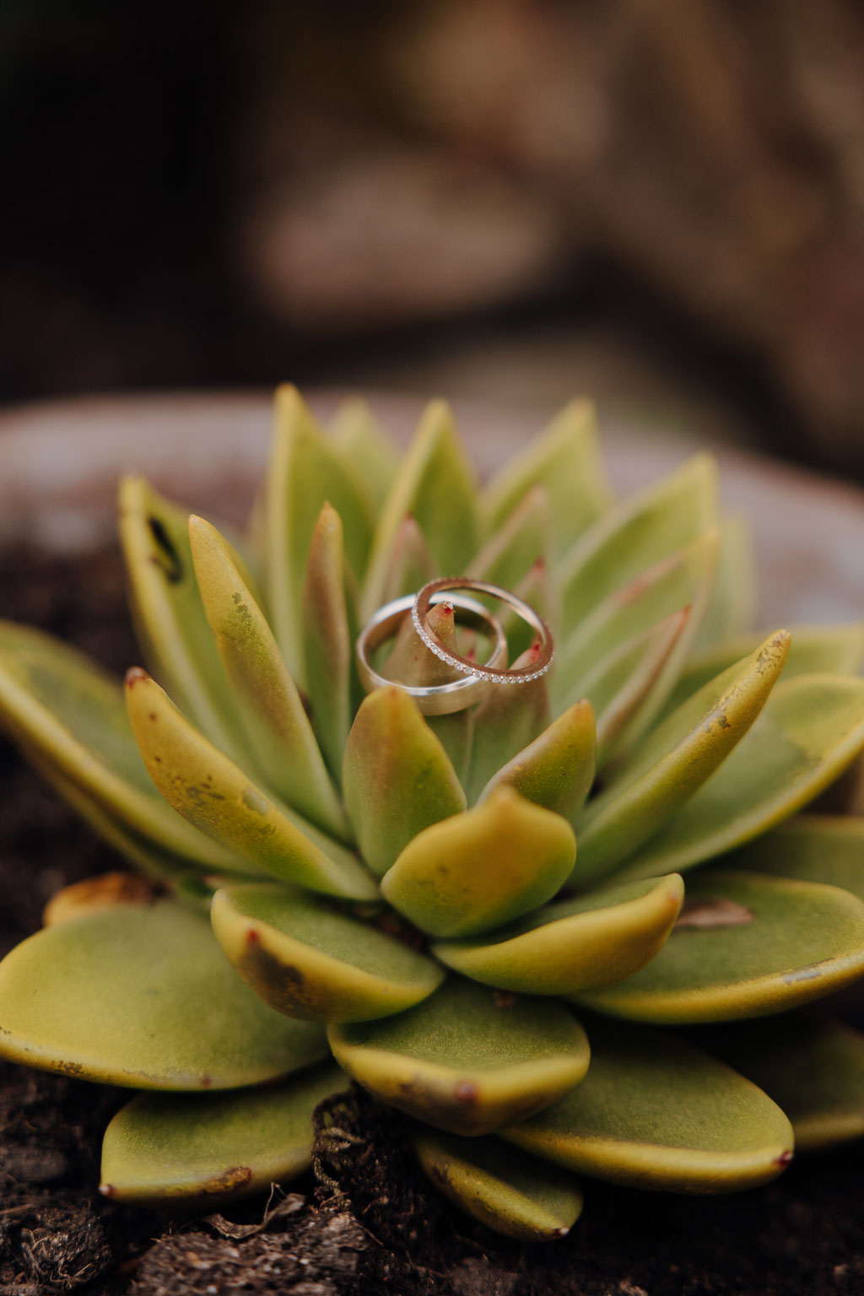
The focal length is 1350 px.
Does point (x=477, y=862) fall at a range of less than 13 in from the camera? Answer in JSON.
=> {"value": true}
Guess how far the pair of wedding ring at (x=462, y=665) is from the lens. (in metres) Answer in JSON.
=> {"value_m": 0.177}
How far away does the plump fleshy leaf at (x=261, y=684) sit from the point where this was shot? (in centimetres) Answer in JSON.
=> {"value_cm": 18.0}
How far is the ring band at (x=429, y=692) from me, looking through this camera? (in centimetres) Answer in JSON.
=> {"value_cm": 17.9}
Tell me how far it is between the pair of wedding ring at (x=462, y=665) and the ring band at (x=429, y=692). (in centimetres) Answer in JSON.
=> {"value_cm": 0.6}
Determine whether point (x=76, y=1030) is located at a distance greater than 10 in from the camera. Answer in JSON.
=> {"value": false}
